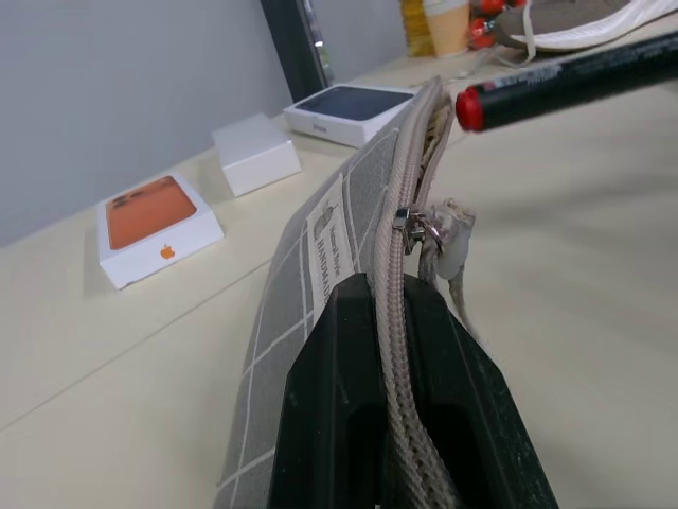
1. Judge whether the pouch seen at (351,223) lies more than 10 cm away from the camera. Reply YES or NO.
YES
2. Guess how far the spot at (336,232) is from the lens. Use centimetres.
13.8 cm
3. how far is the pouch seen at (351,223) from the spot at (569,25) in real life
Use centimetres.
47.6 cm
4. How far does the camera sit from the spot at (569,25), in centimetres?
45.4 cm
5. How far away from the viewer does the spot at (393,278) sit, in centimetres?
7.7 cm
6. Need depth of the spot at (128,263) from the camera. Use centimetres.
31.6 cm
